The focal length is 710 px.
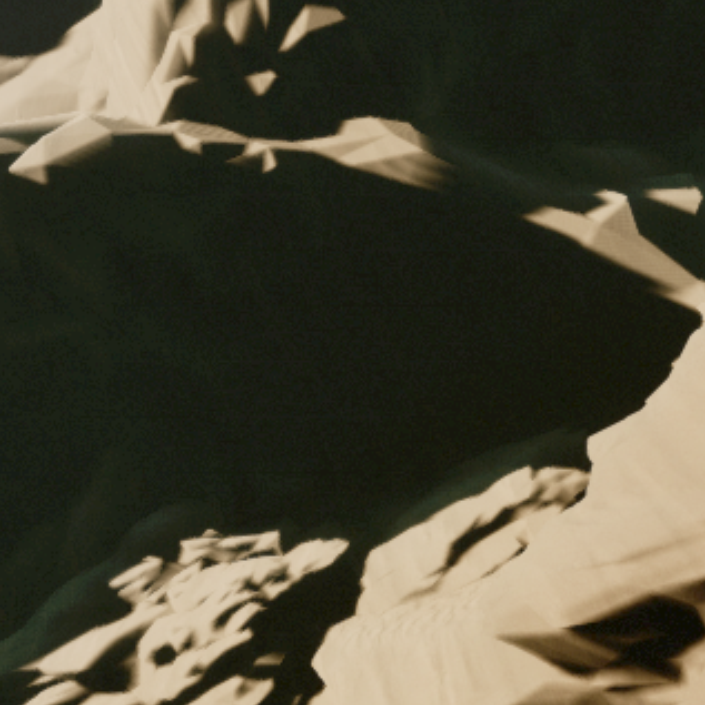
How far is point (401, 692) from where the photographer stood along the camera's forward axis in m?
10.3

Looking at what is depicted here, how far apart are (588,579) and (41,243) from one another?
52.6ft

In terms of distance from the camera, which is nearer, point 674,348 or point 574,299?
point 674,348

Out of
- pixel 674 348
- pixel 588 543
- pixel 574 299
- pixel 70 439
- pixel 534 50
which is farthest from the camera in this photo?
pixel 534 50

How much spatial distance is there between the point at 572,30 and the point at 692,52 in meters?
3.72

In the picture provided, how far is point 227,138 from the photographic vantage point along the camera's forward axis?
20190 mm

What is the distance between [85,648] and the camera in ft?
45.0

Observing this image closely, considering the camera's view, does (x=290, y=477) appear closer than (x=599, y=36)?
Yes

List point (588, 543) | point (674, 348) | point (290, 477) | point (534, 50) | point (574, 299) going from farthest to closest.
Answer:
point (534, 50) → point (290, 477) → point (574, 299) → point (674, 348) → point (588, 543)

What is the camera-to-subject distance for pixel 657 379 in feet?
50.9

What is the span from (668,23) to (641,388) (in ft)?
46.4

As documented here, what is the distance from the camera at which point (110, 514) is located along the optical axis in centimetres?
1802

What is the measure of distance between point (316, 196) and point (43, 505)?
39.3 feet

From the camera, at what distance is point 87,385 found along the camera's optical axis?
68.8 feet

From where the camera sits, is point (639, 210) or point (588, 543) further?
point (639, 210)

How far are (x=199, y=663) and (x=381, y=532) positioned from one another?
5.16 meters

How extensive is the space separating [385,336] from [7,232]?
1049 centimetres

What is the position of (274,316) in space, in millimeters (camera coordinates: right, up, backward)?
(-2151, 846, -19585)

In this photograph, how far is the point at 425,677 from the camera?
10.3 meters

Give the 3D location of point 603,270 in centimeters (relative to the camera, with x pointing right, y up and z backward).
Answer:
(566, 173, -1683)

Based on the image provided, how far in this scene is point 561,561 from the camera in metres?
9.15

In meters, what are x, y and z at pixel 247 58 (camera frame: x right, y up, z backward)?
(-3.01, 8.11, -21.29)

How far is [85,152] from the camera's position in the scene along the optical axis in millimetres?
18663
